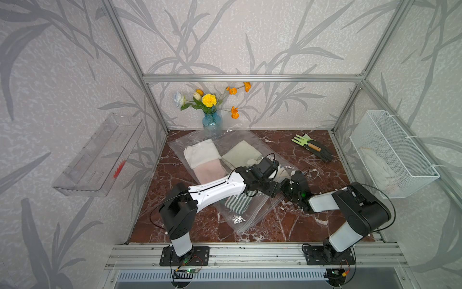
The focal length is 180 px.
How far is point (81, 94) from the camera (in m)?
0.629
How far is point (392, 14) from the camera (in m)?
0.758
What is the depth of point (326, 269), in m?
0.725
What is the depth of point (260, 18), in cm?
77.5
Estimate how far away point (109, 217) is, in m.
0.760
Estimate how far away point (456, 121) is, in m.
0.569
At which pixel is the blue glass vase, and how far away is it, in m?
(210, 122), 1.128 m
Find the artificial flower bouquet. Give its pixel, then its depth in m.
(208, 102), 0.923 m
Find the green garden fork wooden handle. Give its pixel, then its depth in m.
(311, 145), 1.117 m
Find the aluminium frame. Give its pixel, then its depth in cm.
(362, 81), 95.6 cm
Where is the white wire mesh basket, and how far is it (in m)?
(403, 171), 0.609 m
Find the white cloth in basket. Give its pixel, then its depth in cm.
(386, 179), 73.9 cm
